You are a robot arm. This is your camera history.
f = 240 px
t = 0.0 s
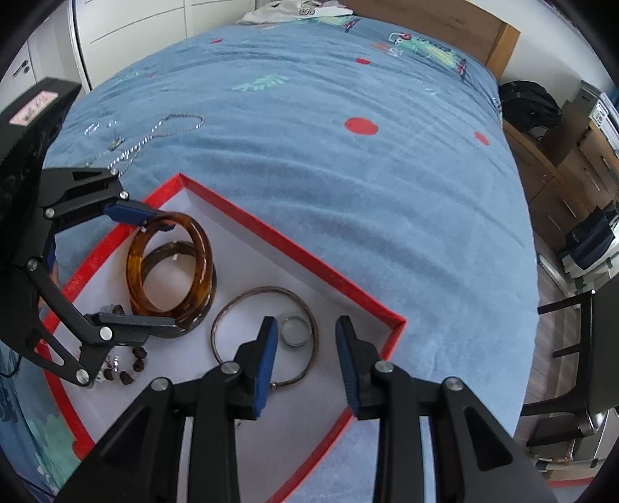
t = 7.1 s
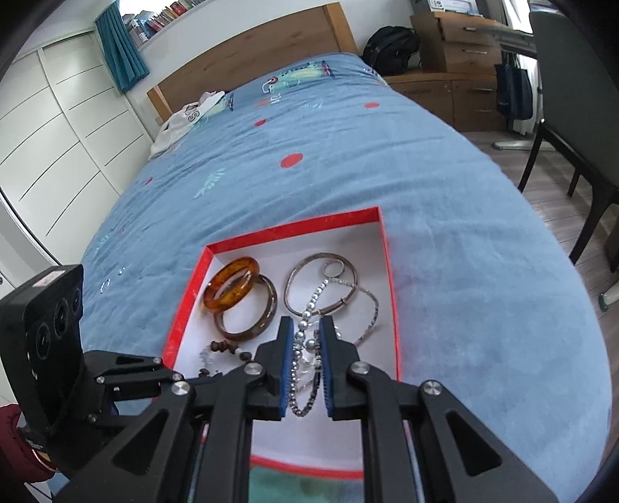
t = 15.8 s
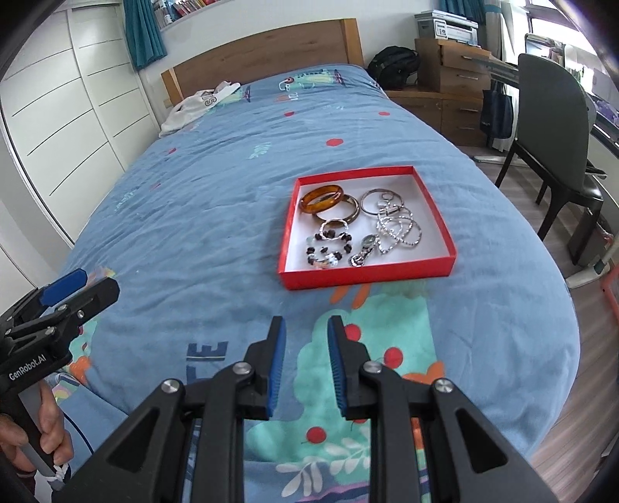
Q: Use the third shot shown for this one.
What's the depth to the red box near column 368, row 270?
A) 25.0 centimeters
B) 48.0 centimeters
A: A
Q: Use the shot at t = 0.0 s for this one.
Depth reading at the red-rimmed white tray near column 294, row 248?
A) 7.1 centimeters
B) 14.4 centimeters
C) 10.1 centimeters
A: B
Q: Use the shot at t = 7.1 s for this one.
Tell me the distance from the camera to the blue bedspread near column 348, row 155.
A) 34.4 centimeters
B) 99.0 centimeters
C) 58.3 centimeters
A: A
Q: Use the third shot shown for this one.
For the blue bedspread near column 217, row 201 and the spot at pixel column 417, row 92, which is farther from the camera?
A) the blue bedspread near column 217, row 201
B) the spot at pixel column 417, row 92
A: B
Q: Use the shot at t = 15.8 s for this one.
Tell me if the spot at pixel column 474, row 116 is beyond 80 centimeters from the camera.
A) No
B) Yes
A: B
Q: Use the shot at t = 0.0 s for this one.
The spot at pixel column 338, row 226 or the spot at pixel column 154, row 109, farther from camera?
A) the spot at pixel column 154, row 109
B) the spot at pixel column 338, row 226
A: A
